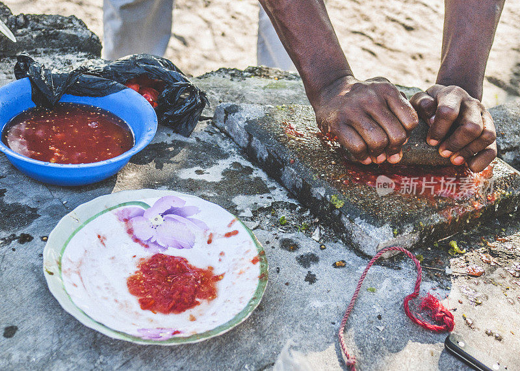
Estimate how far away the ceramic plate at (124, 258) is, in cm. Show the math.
Edge pixels: (43, 266), (268, 266)
Physical size ≈ 30.0 cm
Size in pixels = 268 − 43 = 225 px
Focal length ≈ 810 px
Distance from the camera = focal length × physical size / size in pixels = 810 × 30.0 / 225 = 108.0 cm
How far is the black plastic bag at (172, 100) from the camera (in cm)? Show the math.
Edge pixels: (86, 63), (192, 133)
Physical size ≈ 21.9 cm
Size in pixels = √((192 − 86)² + (133 − 63)²) = 127 px
Distance from the camera = focal length × physical size / size in pixels = 810 × 21.9 / 127 = 139.7 cm
